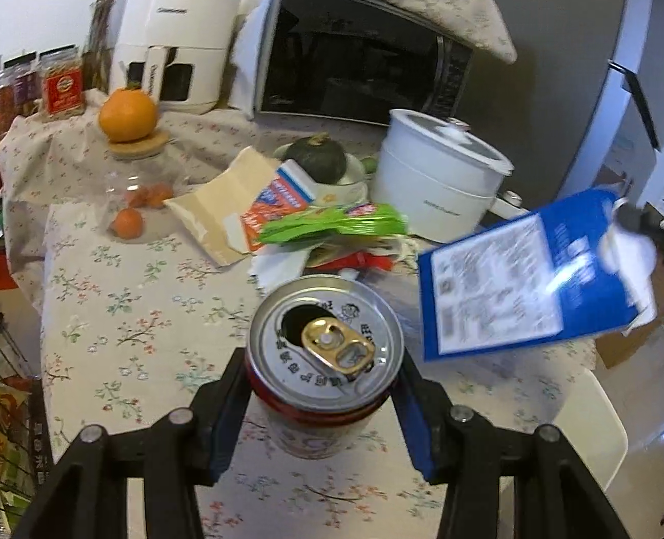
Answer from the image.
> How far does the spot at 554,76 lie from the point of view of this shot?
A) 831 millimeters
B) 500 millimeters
B
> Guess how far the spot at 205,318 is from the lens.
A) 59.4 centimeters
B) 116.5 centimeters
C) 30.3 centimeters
C
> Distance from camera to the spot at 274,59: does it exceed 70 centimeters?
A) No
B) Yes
A
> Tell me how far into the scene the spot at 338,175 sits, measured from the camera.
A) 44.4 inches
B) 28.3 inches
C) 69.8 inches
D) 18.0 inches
D
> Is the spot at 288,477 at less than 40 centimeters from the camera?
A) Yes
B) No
A
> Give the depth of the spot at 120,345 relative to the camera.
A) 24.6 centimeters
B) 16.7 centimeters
A
